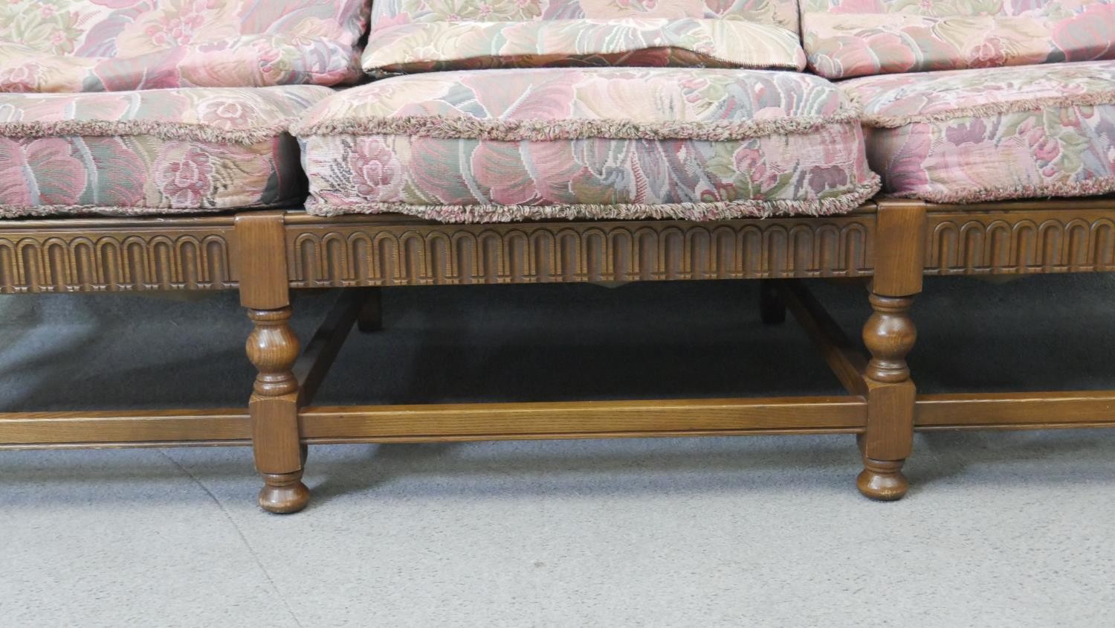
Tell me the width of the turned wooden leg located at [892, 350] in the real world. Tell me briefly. Width-wise, the turned wooden leg located at [892, 350] comes in at 0.05 m.
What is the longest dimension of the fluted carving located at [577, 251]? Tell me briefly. At full length, the fluted carving located at [577, 251] measures close to 0.58 m.
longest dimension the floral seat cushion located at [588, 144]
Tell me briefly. Along its longest axis, the floral seat cushion located at [588, 144] measures 0.54 m.
